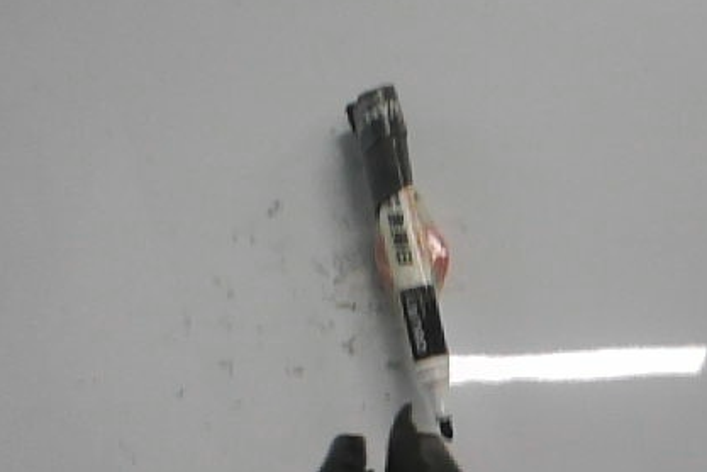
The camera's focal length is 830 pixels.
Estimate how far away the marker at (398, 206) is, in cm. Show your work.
Actual span ≈ 12.3 cm
Endpoints: (369, 91), (447, 397)
Apparent span = sqrt((447 - 369)^2 + (397 - 91)^2) = 316 px
Distance = focal length * actual span / apparent span = 830 * 12.3 / 316 = 32.3 cm
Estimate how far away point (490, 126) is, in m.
0.355
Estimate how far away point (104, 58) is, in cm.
35.2
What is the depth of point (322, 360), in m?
0.340
